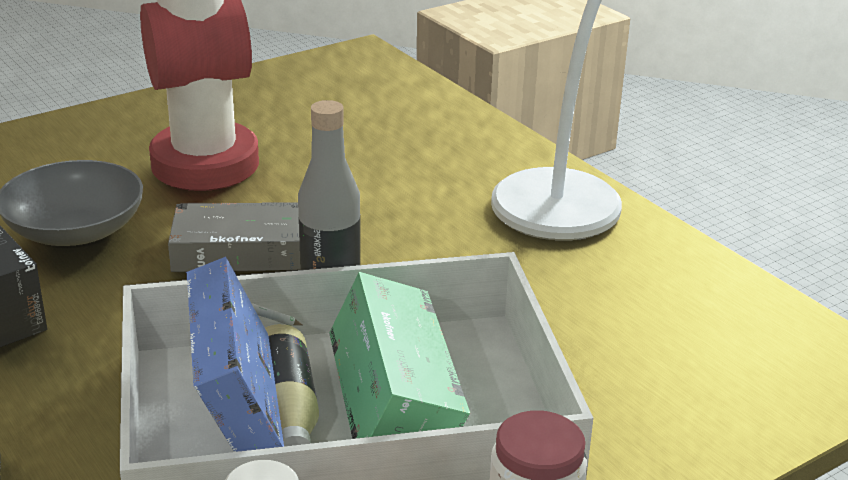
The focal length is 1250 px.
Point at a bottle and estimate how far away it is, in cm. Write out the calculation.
Position in the image: (328, 196)
Opposite edges: (327, 100), (330, 267)
Size in the image = √((330 − 327)² + (267 − 100)²) = 167 px
Actual size ≈ 16.4 cm
Distance = focal length × actual size ÷ size in the image = 1250 × 16.4 ÷ 167 = 122.8 cm
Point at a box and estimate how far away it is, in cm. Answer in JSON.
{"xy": [394, 361], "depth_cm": 105.4}
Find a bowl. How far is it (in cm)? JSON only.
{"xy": [70, 201], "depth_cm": 144.4}
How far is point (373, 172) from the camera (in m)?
1.535
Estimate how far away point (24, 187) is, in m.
1.424
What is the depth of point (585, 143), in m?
3.228
